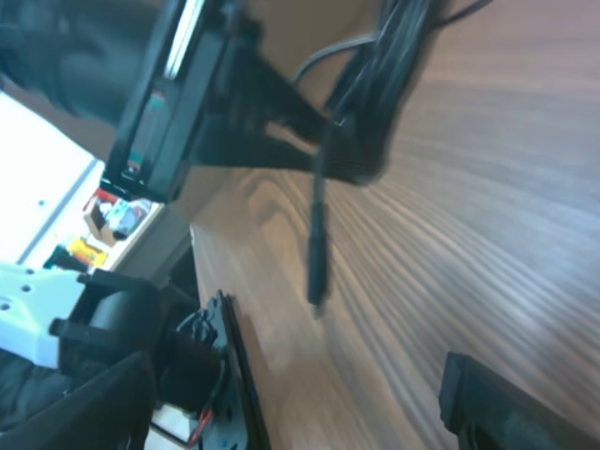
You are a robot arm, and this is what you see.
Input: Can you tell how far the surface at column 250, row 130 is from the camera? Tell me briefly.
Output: It's about 0.162 m away.
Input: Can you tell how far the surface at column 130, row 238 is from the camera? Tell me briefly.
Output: It's about 1.973 m away.
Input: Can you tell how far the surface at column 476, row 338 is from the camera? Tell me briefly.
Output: It's about 0.243 m away.
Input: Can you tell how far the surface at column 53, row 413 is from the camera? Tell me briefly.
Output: It's about 0.064 m away.
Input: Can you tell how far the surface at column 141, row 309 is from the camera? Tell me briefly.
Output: It's about 0.330 m away.
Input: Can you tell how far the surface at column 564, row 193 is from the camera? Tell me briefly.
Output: It's about 0.253 m away.
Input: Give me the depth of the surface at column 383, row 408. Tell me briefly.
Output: Maybe 0.266 m.
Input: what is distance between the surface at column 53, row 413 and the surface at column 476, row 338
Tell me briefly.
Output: Close to 0.234 m.
